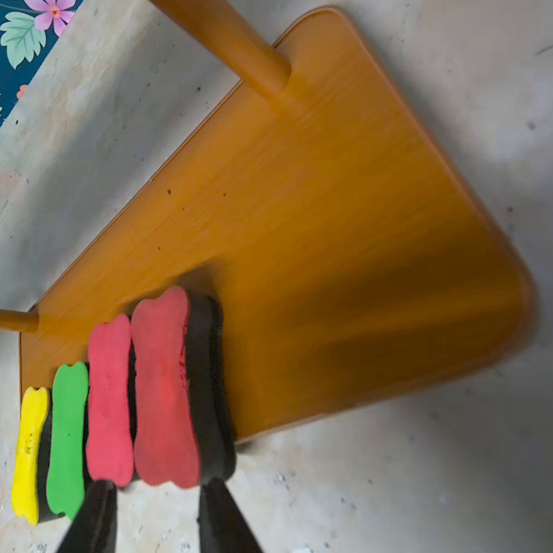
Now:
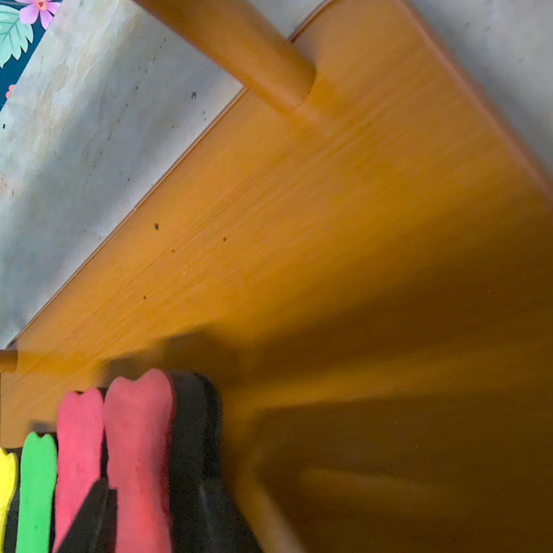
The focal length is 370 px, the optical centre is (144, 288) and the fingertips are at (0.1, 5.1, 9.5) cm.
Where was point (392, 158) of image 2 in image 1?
[340, 127]
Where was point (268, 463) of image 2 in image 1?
[255, 344]
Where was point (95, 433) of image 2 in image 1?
[123, 346]
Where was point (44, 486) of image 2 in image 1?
[76, 401]
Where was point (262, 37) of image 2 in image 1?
[253, 42]
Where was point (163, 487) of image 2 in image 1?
[180, 364]
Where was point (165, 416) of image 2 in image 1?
[182, 314]
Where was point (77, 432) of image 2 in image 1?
[106, 351]
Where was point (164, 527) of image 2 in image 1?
[182, 390]
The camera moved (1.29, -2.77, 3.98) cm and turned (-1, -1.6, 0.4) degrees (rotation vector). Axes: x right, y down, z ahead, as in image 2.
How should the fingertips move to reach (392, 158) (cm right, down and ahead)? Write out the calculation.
Same point in image 1: (340, 127)
Lens distortion: small, but non-square pixels can throw off triangulation
Depth ≈ 9.3 cm
Right of the camera ≈ 6.2 cm
Down from the camera ≈ -3.0 cm
Offset = (right, down, depth) − fingertips = (6.2, -3.0, 9.3) − (0.1, 5.1, 9.5) = (6.1, -8.1, -0.2) cm
Between the fingers? no
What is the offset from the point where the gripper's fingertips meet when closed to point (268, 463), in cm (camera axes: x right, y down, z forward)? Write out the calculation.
Same point in image 1: (255, 344)
Lens distortion: small
Without the rotation = (255, 344) rotated by (1, 1.6, -0.4) degrees = (266, 337)
Disparity in y = 337 − 463 = -126 px
Pixels from centre = 337 − 288 = 49 px
Depth = (focal length × move down − pixels from centre × move ahead) ÷ disparity = (370 × (-2.77) − 49 × 3.98) ÷ (-126) = (-1024.9 − 195.02) ÷ (-126) = -1219.92 ÷ (-126) = 9.7 cm
Right of the camera ≈ 3.2 cm
Down from the camera ≈ 4.3 cm
Offset = (right, down, depth) − fingertips = (3.2, 4.3, 9.7) − (0.1, 5.1, 9.5) = (3.1, -0.8, 0.2) cm
Between the fingers? maybe
